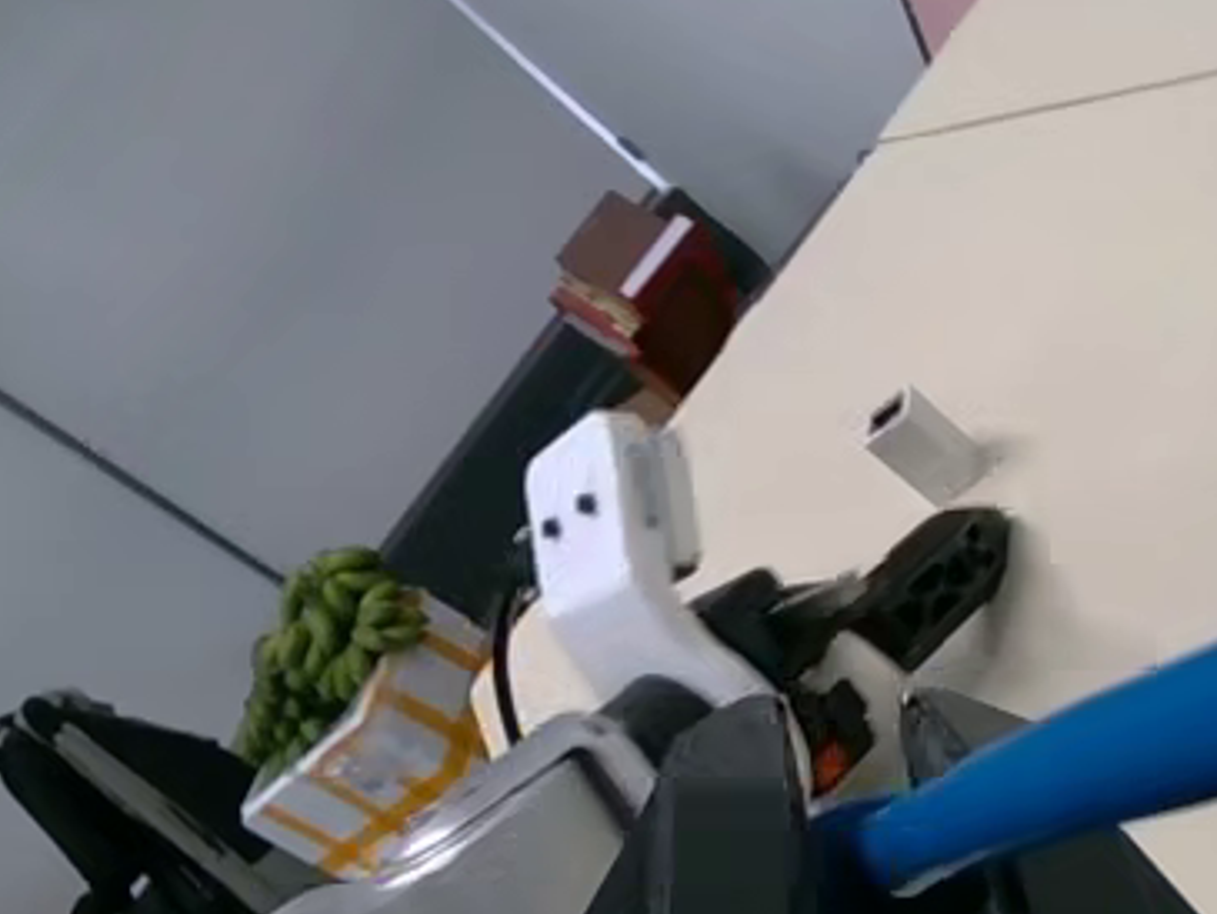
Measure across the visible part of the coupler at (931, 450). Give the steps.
Actual size ≈ 4.3 cm
Endpoints: (876, 407), (975, 486)
Size in pixels = √((975 − 876)² + (486 − 407)²) = 127 px
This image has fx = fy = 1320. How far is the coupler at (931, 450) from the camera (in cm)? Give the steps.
Distance = focal length × actual size / size in pixels = 1320 × 4.3 / 127 = 44.7 cm
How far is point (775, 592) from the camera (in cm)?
35.5
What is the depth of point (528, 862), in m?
0.273
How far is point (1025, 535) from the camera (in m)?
0.396
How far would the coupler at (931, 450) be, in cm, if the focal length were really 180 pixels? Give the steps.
Distance = focal length × actual size / size in pixels = 180 × 4.3 / 127 = 6.1 cm
